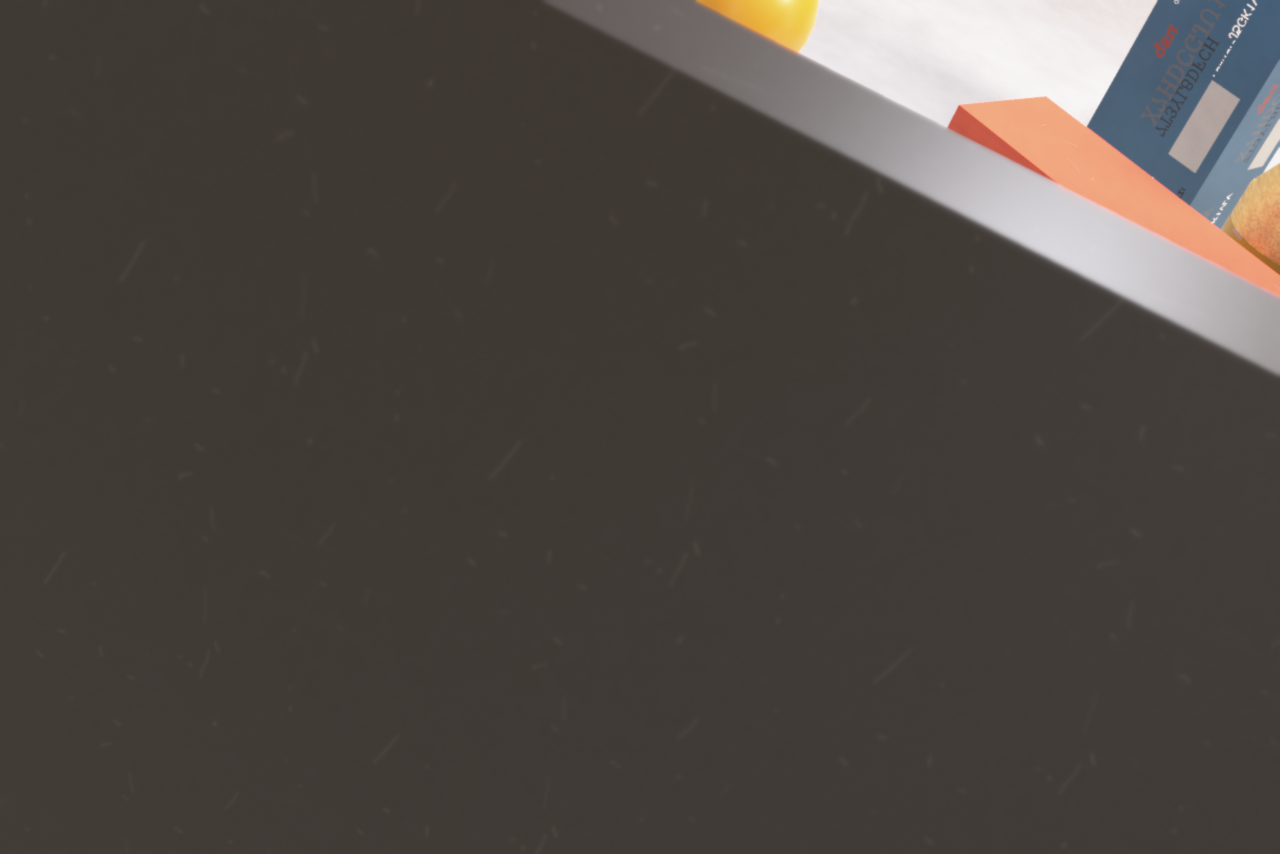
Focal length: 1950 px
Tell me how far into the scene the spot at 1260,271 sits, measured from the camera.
72.3 cm
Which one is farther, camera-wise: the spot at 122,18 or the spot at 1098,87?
the spot at 1098,87
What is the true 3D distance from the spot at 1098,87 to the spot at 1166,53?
16.7 cm
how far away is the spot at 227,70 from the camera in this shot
23.3 cm
